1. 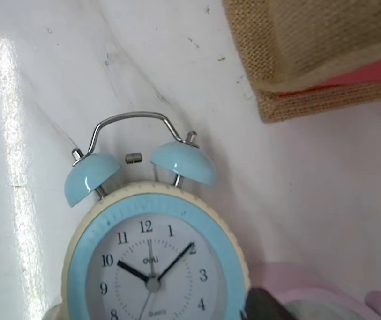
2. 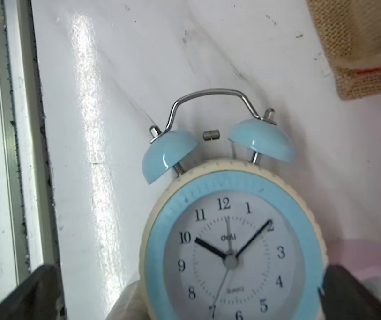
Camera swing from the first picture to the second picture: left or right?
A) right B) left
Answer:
B) left
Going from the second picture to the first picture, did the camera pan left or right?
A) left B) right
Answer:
B) right
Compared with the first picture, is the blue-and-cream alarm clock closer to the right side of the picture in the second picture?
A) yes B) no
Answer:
A) yes
